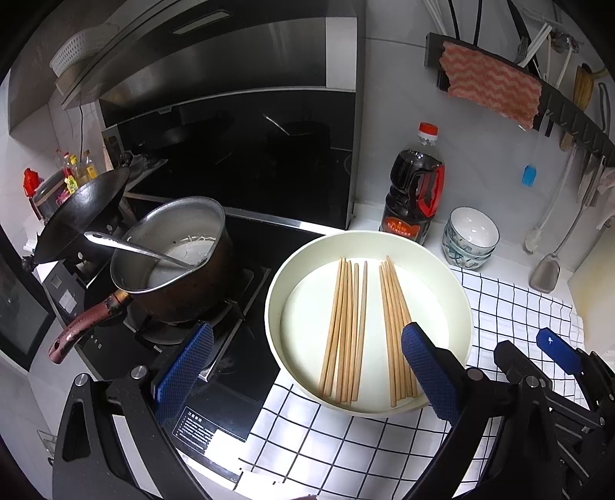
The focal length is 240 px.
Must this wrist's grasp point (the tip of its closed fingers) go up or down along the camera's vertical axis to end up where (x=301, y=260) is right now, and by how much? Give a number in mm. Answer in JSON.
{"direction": "up", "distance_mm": 30}

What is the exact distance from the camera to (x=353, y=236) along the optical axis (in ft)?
1.275

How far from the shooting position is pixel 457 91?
20.0 centimetres

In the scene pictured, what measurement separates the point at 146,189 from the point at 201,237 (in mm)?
481

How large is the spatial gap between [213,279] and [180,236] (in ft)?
0.561

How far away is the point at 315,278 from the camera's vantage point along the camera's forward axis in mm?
391

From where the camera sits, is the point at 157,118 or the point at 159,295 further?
the point at 157,118

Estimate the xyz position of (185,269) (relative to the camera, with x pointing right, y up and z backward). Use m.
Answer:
(-0.201, -0.020, -0.351)

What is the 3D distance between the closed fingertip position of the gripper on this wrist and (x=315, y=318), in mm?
218

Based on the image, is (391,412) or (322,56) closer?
(391,412)

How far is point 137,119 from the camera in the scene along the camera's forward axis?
17.64 inches

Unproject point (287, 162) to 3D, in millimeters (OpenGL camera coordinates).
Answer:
(-39, 183, -431)

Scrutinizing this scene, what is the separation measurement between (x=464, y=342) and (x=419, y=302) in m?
0.112

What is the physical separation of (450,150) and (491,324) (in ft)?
1.130

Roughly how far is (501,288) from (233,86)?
2.168ft

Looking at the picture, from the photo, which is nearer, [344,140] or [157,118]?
[344,140]

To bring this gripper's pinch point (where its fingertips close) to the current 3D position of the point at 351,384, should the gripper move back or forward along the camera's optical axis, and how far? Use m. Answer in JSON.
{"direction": "forward", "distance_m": 0.139}

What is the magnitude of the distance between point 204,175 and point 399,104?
0.472 metres

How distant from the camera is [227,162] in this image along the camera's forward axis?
18.74 inches

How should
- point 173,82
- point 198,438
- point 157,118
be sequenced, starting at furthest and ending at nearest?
point 157,118 → point 173,82 → point 198,438

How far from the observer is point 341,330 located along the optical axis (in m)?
0.322

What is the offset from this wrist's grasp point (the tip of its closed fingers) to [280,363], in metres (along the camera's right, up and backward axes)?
(-0.030, -0.081, -0.109)

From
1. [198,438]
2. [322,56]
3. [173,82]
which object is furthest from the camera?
[173,82]

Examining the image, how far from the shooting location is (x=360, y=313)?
1.130 ft

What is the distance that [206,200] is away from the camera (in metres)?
0.338

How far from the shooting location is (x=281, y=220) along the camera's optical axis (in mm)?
535

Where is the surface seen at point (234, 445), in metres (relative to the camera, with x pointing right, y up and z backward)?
(-0.095, -0.244, -0.224)
